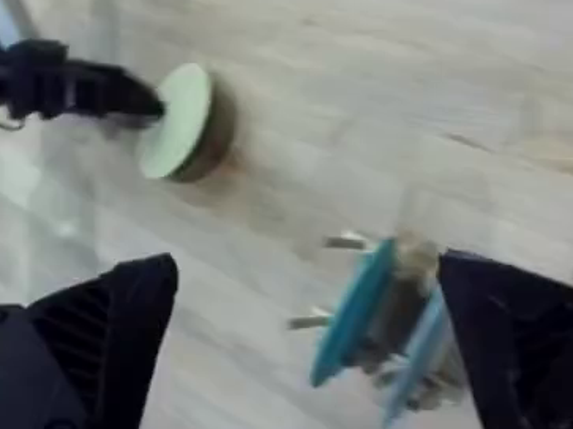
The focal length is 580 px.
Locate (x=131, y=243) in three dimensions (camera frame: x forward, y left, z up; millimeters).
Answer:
(584, 155, -29)

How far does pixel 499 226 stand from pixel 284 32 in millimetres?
261

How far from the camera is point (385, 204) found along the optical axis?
1.501 feet

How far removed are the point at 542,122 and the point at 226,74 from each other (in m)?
0.29

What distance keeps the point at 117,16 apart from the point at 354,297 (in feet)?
1.50

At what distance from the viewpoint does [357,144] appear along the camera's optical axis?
0.48 meters

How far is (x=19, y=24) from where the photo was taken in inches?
20.36

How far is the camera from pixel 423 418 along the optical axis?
42.0cm

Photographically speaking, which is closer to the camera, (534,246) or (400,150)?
(534,246)

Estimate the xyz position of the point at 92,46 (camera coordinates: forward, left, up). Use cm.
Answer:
(65.2, 21.5, 18.7)

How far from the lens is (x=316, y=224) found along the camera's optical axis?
0.48 m

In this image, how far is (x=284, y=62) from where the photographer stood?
20.62 inches

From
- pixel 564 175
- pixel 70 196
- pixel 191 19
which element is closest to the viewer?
pixel 564 175

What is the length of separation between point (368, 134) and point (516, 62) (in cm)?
12.3

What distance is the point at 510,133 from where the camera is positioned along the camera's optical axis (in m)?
0.42

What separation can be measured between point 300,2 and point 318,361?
0.33 m

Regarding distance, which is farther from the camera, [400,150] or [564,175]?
[400,150]

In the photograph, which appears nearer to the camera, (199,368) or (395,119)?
(395,119)

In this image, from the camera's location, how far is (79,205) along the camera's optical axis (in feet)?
2.06

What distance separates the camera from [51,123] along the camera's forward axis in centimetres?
66.8

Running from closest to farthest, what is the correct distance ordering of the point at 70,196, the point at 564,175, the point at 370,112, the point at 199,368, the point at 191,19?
1. the point at 564,175
2. the point at 370,112
3. the point at 199,368
4. the point at 191,19
5. the point at 70,196

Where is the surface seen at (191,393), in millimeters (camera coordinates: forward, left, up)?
(526, 86, -163)

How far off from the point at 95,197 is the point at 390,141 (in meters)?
0.33
